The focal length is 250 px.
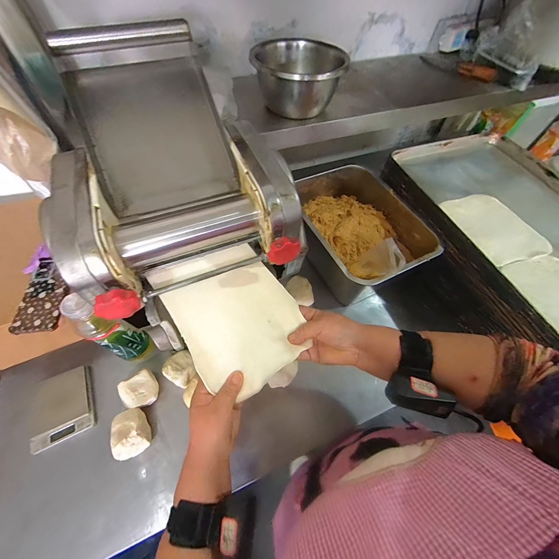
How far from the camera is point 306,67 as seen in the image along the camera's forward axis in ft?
1.79

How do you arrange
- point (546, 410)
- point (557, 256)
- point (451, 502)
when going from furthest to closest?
point (557, 256), point (546, 410), point (451, 502)

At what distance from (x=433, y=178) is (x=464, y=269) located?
287mm

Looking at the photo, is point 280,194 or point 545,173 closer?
point 280,194

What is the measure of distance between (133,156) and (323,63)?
1.434 ft

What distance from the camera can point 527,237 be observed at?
0.58m

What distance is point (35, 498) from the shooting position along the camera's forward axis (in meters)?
0.42

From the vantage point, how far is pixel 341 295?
2.173ft

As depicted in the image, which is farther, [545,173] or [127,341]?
[545,173]

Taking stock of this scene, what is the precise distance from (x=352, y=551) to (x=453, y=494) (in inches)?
3.78

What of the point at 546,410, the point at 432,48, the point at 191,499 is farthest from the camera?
the point at 432,48

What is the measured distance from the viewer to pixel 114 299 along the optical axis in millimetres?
274

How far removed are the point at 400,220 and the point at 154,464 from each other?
29.95 inches

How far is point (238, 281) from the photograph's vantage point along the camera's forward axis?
390 mm

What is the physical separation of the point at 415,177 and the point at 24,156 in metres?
0.80

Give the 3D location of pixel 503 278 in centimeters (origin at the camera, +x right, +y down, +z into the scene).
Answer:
(43.2, -0.2, 48.8)

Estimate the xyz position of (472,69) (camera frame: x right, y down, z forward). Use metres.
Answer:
(0.519, -0.566, 0.681)

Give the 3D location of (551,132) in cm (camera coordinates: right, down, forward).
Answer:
(93.4, -50.5, 87.1)

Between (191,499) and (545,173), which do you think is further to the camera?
(545,173)

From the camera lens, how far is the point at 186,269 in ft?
1.27

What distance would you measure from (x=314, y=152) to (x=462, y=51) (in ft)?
1.79

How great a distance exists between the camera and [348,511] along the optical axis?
9.41 inches

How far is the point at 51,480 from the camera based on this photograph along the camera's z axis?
0.44 m
